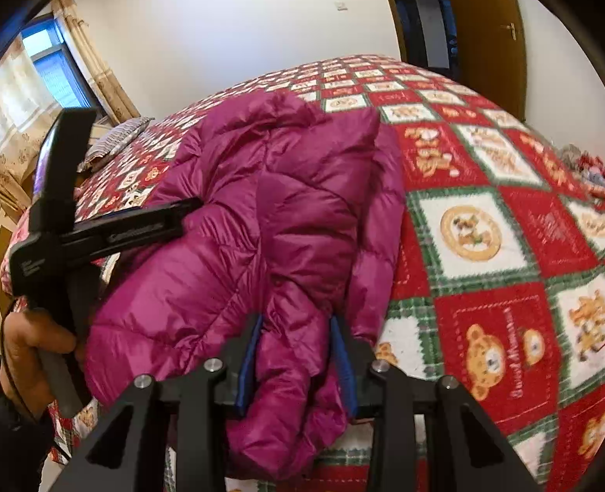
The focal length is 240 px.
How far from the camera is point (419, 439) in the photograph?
0.241 feet

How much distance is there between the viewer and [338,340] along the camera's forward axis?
92mm

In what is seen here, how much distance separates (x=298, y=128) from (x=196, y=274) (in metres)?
0.137

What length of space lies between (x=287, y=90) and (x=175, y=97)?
6.219ft

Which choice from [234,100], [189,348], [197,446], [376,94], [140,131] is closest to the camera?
[197,446]

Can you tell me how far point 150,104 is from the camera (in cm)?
164.4

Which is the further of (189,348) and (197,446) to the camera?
(189,348)

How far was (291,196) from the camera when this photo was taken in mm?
134

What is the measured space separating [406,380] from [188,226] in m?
0.153

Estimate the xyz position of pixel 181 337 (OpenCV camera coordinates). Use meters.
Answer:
(-0.064, 0.048, 0.108)

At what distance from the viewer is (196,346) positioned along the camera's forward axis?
0.108 metres

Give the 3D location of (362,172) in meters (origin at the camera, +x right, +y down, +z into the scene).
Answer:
(0.036, -0.045, 0.138)

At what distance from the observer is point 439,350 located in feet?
0.336

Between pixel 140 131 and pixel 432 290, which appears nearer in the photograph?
pixel 432 290

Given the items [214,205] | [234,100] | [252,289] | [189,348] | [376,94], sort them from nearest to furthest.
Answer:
1. [189,348]
2. [252,289]
3. [214,205]
4. [234,100]
5. [376,94]

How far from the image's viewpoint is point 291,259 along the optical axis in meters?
0.119

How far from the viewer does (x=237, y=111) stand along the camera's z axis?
185mm

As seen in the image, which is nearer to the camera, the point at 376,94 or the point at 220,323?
the point at 220,323

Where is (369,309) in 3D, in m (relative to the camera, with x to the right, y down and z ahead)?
(0.034, 0.032, 0.115)

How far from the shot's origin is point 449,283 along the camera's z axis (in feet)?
0.409

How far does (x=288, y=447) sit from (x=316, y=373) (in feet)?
0.112

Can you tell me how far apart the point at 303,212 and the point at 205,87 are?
2311mm

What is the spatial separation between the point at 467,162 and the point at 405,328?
18.9cm
